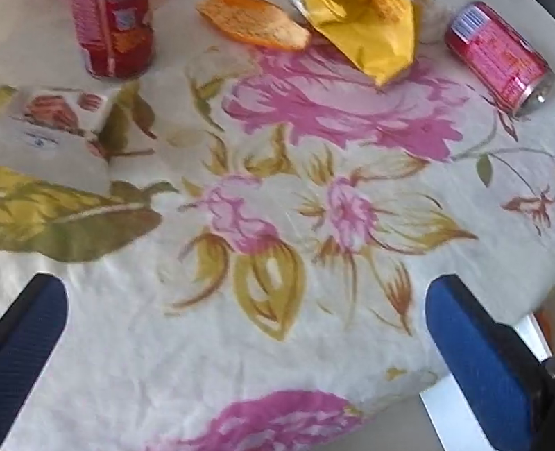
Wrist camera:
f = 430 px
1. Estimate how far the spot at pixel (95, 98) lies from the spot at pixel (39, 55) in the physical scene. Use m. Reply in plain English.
Measured point to point, the spot at pixel (39, 55) and the spot at pixel (95, 98) are 0.084 m apart.
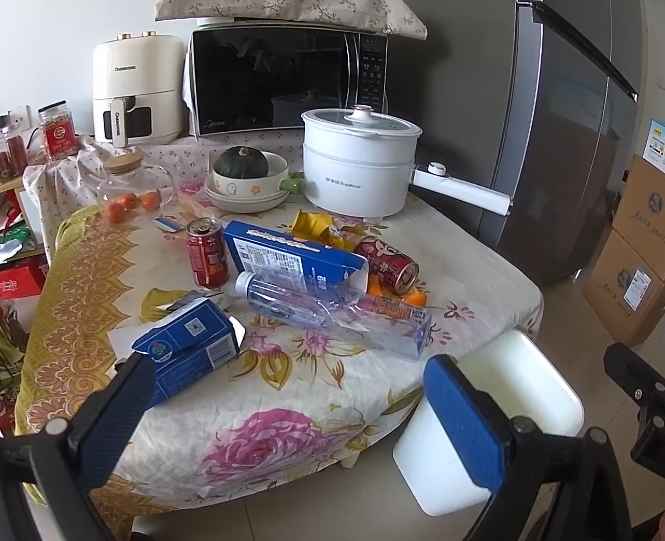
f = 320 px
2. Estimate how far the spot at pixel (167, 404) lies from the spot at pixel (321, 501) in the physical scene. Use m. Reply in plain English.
Measured point to point, the spot at pixel (321, 501) and the spot at pixel (167, 404) are 0.362 m apart.
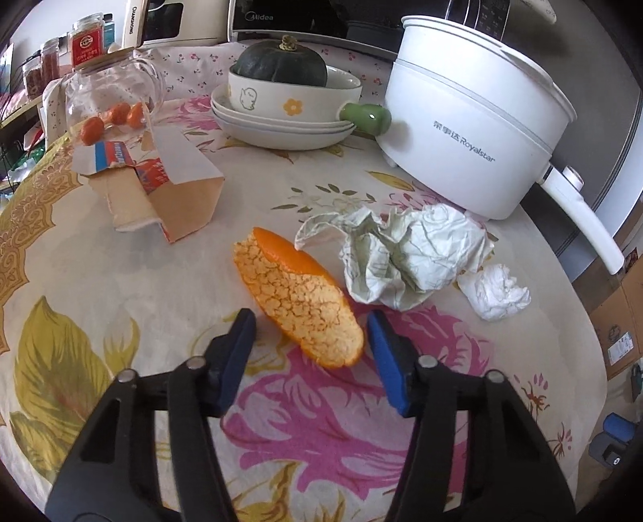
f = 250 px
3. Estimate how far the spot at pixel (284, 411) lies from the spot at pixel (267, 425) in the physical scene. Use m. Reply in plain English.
Measured point to point, the spot at pixel (267, 425) and the spot at pixel (284, 411) are 0.010 m apart.
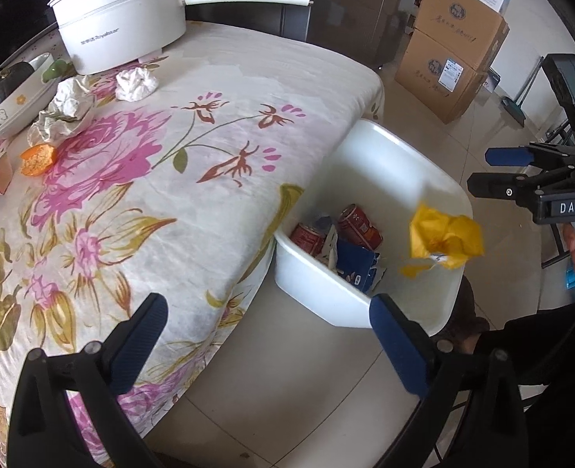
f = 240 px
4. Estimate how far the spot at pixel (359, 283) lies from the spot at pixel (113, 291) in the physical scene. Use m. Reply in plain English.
Measured point to point, the spot at pixel (113, 291) and the spot at pixel (359, 283) are 0.282 m apart.
